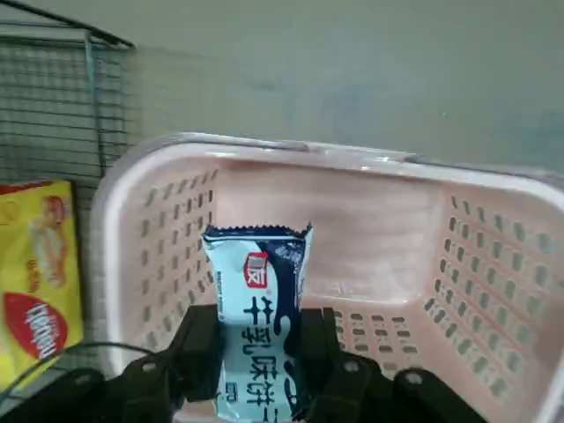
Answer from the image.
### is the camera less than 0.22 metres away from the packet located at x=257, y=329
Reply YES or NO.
YES

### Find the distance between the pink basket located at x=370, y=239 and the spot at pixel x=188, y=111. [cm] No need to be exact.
about 23 centimetres

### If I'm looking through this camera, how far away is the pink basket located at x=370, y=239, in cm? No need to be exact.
about 36 centimetres

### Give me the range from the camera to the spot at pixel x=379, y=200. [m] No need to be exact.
about 0.35 metres

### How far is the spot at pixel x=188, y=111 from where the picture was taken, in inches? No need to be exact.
about 14 inches

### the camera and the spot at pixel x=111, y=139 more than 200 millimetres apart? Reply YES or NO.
YES

